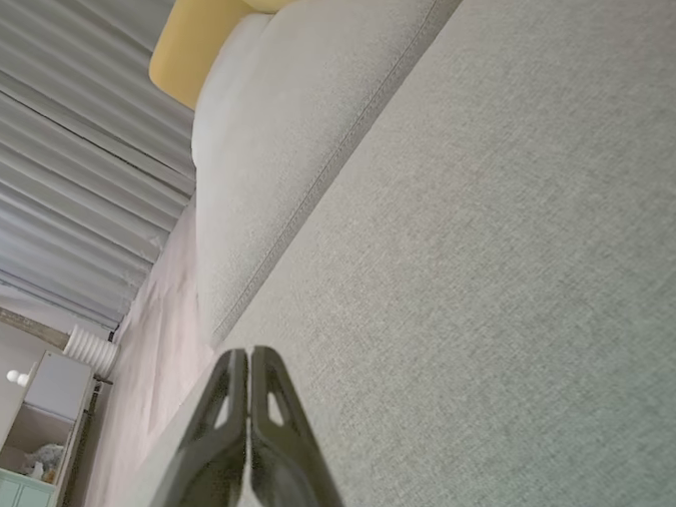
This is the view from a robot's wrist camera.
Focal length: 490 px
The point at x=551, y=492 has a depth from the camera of 15.8 cm.
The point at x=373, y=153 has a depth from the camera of 39.1 cm.
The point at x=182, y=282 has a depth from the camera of 261.6 cm.
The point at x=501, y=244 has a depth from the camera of 22.5 cm.
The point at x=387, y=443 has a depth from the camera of 21.4 cm.
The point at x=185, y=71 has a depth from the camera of 282.1 cm.
